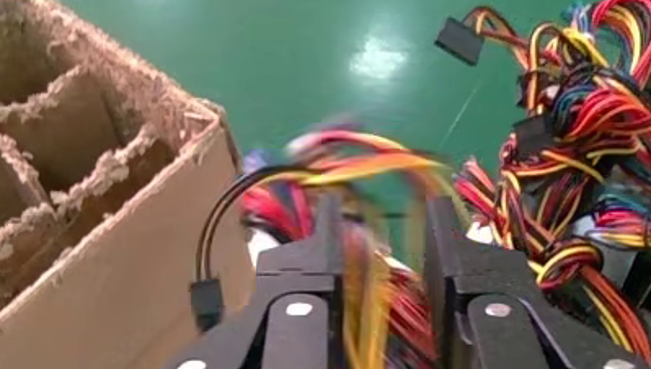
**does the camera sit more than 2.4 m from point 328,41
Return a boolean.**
false

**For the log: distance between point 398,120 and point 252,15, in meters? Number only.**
0.56

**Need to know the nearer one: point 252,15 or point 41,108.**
point 41,108

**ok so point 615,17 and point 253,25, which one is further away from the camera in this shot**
point 253,25

